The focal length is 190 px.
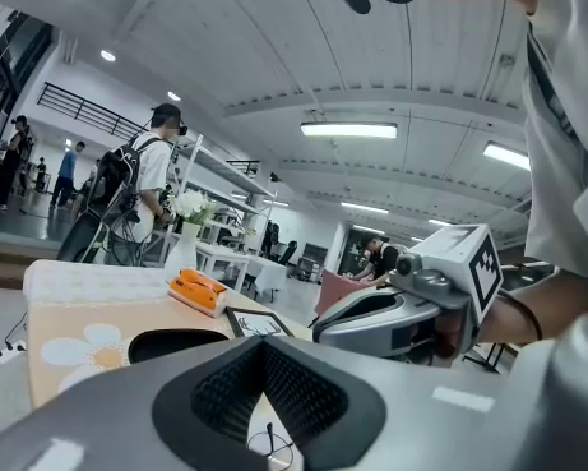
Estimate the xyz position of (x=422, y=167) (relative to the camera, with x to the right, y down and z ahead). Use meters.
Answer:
(2.326, -1.203, 3.124)

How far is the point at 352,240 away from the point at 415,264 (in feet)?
17.94

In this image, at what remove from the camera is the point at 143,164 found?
0.84 meters

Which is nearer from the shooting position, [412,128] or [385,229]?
[412,128]

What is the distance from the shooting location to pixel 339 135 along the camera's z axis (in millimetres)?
3013

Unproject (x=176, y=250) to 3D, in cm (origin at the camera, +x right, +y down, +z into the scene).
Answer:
(-35.2, 4.5, 50.9)

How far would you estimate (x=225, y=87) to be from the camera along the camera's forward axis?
7.479 feet

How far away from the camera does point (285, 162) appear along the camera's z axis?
448.3 centimetres

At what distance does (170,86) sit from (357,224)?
525.1 cm

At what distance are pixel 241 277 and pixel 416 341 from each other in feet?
7.05

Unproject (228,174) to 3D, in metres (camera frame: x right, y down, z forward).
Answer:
(-1.041, -1.017, 2.940)

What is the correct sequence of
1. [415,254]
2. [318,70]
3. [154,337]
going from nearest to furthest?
[415,254], [154,337], [318,70]

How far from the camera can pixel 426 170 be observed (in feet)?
10.34

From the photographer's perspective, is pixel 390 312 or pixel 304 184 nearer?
pixel 390 312

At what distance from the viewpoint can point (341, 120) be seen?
102.28 inches

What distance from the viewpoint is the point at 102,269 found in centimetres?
37.6

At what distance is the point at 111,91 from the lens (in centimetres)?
358.8

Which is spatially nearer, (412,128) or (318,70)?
(318,70)

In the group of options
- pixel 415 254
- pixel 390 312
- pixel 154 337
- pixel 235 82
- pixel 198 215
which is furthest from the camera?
pixel 235 82

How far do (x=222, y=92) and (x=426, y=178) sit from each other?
3851 millimetres

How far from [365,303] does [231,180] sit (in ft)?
11.36

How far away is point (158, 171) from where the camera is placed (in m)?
0.88

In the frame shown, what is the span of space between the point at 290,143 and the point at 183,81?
2209 millimetres
